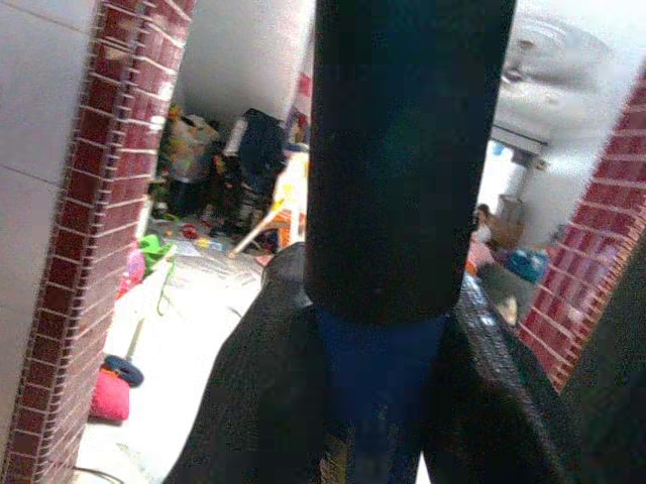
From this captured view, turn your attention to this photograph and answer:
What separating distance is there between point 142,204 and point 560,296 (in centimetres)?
86.0

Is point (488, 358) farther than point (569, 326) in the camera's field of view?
No

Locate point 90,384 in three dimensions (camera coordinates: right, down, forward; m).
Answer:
(-0.484, 0.312, 0.855)

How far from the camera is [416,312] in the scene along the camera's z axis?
0.058 m

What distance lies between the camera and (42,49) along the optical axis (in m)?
0.592

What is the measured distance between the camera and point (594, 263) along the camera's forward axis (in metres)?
0.773

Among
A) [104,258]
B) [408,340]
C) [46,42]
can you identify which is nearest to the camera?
[408,340]

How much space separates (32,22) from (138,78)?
0.150 m

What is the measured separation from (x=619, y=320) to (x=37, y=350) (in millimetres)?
1003

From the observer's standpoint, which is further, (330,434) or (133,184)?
(133,184)

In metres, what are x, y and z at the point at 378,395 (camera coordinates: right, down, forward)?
(0.009, 0.025, 0.064)

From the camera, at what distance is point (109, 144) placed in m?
0.618

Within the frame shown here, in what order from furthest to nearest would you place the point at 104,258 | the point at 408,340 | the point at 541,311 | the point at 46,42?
the point at 541,311 → the point at 104,258 → the point at 46,42 → the point at 408,340

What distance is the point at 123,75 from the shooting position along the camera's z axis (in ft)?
1.952

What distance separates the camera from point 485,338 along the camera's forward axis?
0.064 metres

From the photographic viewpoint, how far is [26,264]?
2.182 ft

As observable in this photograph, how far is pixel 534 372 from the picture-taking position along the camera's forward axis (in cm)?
6.1

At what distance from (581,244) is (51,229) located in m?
0.958

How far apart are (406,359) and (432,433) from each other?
0.016 m

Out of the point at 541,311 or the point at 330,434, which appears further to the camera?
the point at 541,311

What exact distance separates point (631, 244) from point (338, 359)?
0.840 m

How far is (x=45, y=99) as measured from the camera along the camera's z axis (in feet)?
1.991

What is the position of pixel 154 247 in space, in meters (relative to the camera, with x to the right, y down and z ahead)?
(-0.517, 0.038, 1.269)
